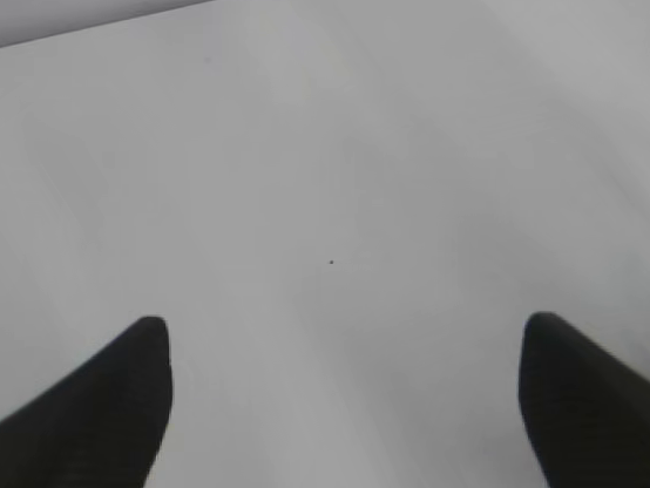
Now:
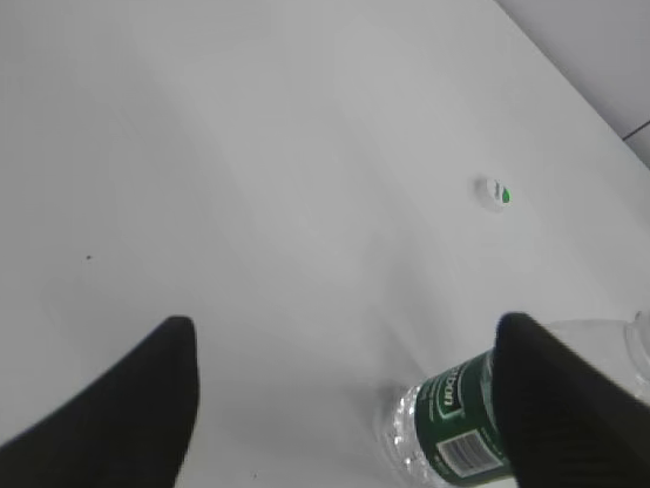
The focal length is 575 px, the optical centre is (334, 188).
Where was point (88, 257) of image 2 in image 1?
[320, 267]
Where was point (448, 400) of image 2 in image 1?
out of view
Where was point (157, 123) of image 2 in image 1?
[379, 129]
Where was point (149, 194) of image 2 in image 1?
[374, 202]
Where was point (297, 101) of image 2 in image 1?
[523, 99]
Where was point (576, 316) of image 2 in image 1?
out of view
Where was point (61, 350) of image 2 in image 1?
[299, 361]
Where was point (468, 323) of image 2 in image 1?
out of view
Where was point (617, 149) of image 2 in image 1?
out of view
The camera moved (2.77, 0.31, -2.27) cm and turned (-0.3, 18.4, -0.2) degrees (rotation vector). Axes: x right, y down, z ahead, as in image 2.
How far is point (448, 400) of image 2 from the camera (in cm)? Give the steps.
Same point in image 1: out of view, so can't triangulate
Depth ≈ 31.0 cm
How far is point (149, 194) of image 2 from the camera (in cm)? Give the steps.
Same point in image 1: (374, 202)
Lens distortion: small
Corrected for the turn = (374, 202) rotated by (0.3, -18.4, 0.2) degrees = (186, 199)
Disparity in x = 186 − 149 = 37 px
Pixels from centre = 186 − 334 = -148 px
Depth = (focal length × move right − pixels from centre × move ahead) ÷ disparity = (575 × 2.77 − (-148) × (-2.27)) ÷ 37 = (1592.75 − 335.96) ÷ 37 = 1256.79 ÷ 37 = 34.0 cm
